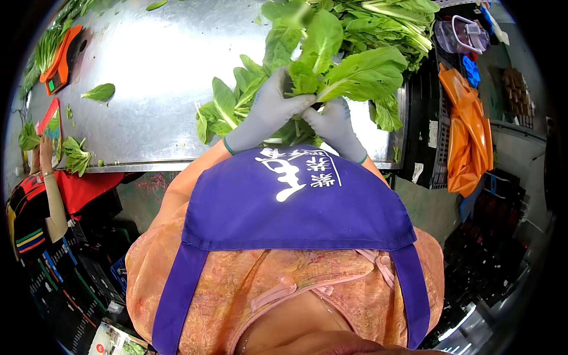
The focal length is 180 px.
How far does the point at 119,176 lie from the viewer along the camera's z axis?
0.703 m

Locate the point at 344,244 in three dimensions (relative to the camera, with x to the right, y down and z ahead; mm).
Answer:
(58, 63, 152)

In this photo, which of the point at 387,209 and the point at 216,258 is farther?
the point at 387,209

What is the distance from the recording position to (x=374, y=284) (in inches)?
5.24

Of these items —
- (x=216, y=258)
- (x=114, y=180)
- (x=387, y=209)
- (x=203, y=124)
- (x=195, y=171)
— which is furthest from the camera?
(x=114, y=180)

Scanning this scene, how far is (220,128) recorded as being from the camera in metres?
0.411

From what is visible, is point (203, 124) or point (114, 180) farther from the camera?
point (114, 180)

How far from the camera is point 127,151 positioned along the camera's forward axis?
40.2 cm

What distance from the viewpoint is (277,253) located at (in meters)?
0.151

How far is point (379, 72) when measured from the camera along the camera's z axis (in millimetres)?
181

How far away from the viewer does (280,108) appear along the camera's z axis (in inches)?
10.26

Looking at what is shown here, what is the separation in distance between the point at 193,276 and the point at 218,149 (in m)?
0.214

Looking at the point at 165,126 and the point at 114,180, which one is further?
the point at 114,180

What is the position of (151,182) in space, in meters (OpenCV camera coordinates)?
(-1.096, 0.052, 1.249)

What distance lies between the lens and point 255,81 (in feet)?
1.138

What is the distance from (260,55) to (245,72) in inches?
3.38

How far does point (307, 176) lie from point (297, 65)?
172 mm

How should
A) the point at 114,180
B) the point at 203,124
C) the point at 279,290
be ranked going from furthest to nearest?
the point at 114,180 → the point at 203,124 → the point at 279,290

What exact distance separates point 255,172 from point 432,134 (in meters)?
0.485

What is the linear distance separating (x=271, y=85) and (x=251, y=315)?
0.290 m

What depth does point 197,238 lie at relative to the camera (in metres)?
0.158

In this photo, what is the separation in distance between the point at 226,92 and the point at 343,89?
28.1 centimetres

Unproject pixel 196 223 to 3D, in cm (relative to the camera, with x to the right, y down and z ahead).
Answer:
(-8.9, 5.0, 17.3)
